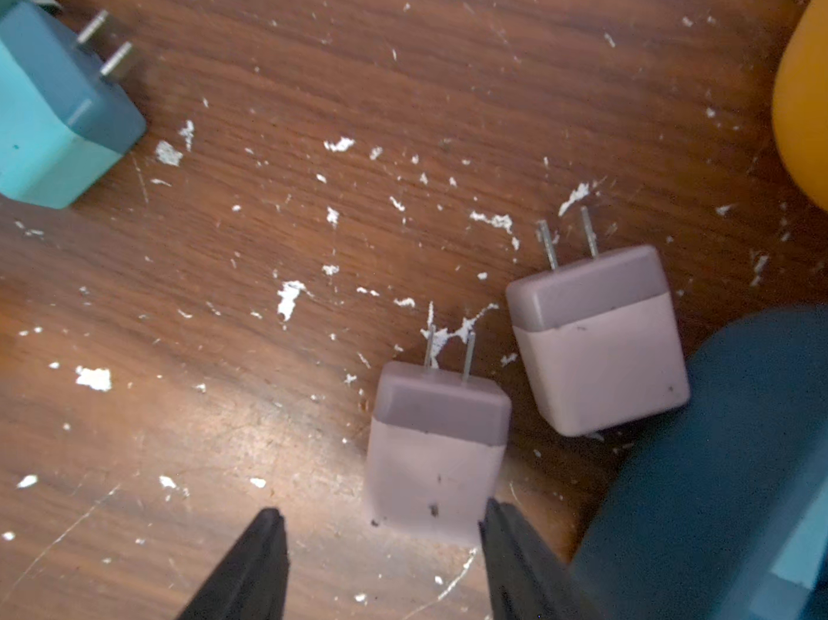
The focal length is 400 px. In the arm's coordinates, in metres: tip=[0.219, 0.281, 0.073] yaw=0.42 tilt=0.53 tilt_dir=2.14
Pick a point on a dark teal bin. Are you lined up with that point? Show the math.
Dark teal bin: at (743, 427)
Spot straight below the gripper: (382, 479)
Error right in the picture ~ 0.089 m
Error up in the picture ~ 0.024 m
Picture right, in the arm's axes = (cos(yaw), sin(yaw)) = (cos(0.42), sin(0.42)) = (0.913, 0.408)
Picture up, in the arm's axes = (-sin(yaw), cos(yaw)) = (-0.408, 0.913)
Move = error right * picture right + error up * picture up = 0.089 * (0.913, 0.408) + 0.024 * (-0.408, 0.913) = (0.071, 0.058) m
Target = tip + move = (0.219, 0.281) + (0.071, 0.058) = (0.290, 0.339) m
Distance to move = sqrt(0.071**2 + 0.058**2) = 0.092 m
Lined up (within 0.02 m)? 0.092 >= 0.02, so no
